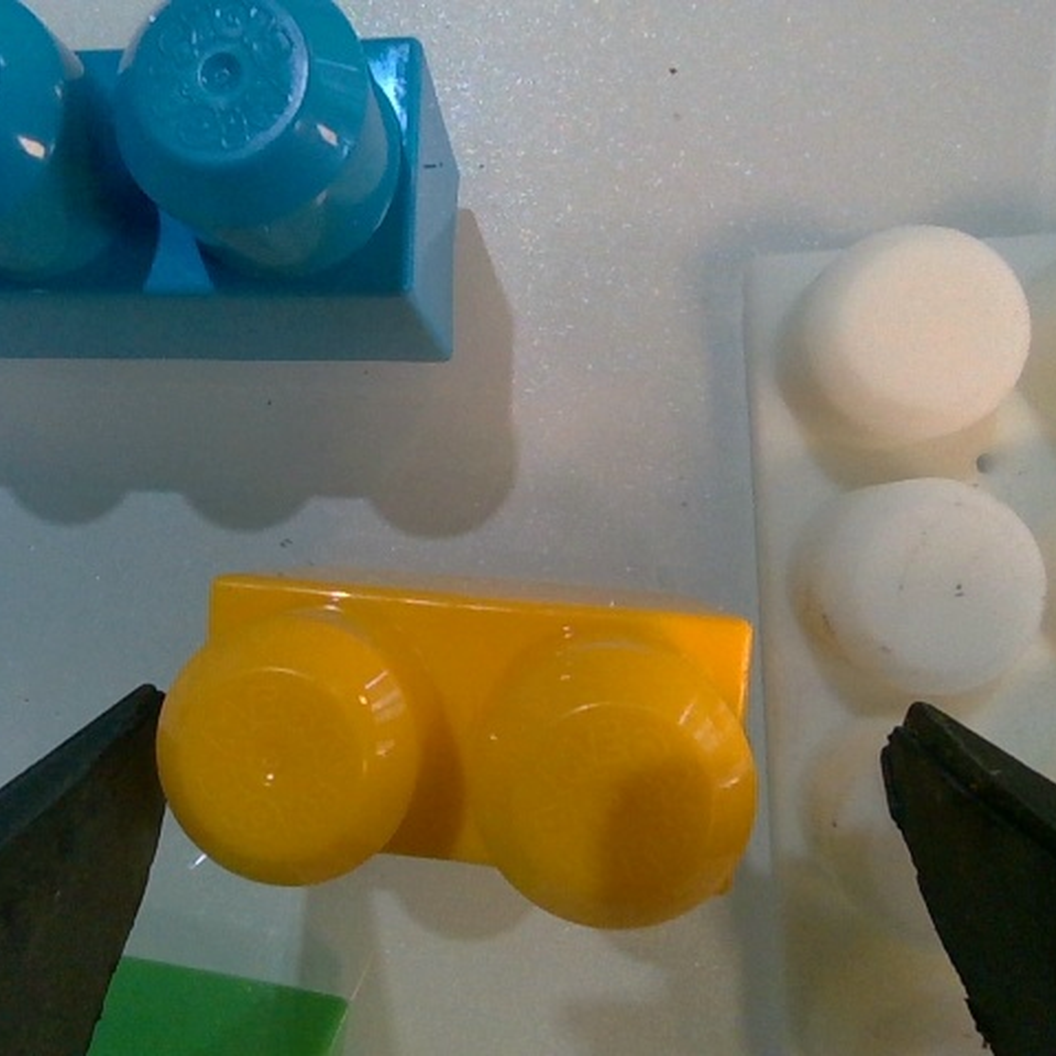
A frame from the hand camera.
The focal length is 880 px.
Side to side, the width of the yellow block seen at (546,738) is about 0.030 meters.
